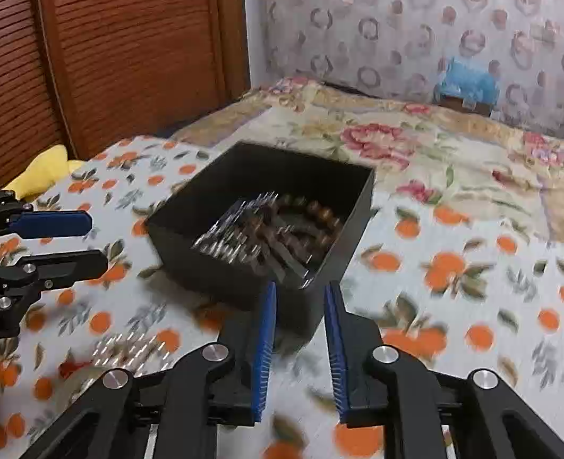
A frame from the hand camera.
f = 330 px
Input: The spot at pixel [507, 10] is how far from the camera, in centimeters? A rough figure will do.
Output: The spot at pixel [507, 10] sits about 117 cm away.
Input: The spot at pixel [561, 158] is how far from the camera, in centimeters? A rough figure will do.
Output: The spot at pixel [561, 158] sits about 86 cm away.
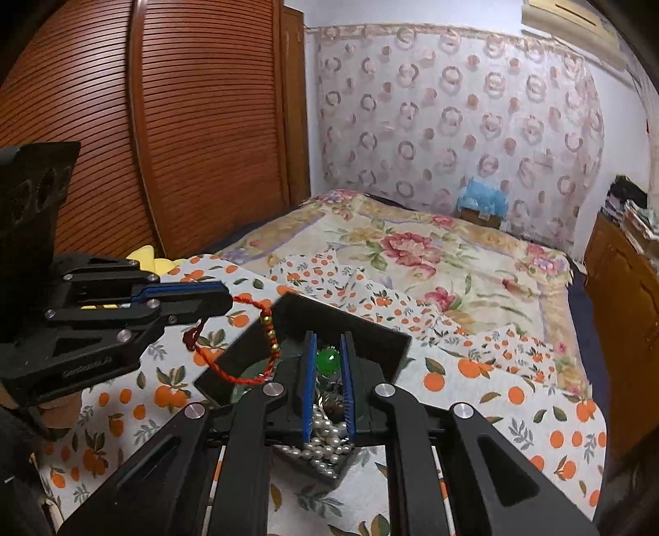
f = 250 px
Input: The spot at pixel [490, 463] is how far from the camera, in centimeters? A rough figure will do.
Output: The spot at pixel [490, 463] sits about 5 cm away.
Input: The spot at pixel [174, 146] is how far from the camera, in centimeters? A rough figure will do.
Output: The spot at pixel [174, 146] sits about 68 cm away.
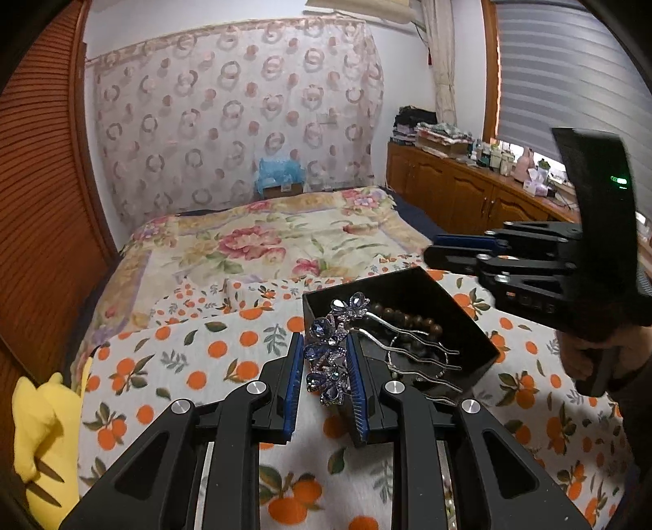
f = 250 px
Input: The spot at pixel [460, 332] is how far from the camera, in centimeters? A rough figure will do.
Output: The spot at pixel [460, 332] sits about 20 cm away.
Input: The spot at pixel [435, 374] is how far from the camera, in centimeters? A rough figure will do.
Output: The spot at pixel [435, 374] sits about 20 cm away.
